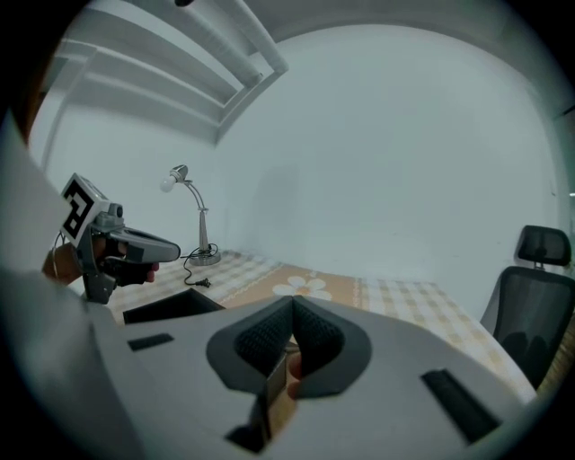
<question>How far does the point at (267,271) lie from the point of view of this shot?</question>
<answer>It's about 20.5 inches away.</answer>
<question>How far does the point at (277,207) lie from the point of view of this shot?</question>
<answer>It's about 24.0 inches away.</answer>
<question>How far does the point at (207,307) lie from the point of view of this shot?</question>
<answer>It's about 6.5 inches away.</answer>
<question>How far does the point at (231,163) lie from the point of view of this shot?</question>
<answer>It's about 28.4 inches away.</answer>
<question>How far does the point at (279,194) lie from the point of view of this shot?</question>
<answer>It's about 23.7 inches away.</answer>
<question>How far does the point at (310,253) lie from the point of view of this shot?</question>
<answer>It's about 22.1 inches away.</answer>
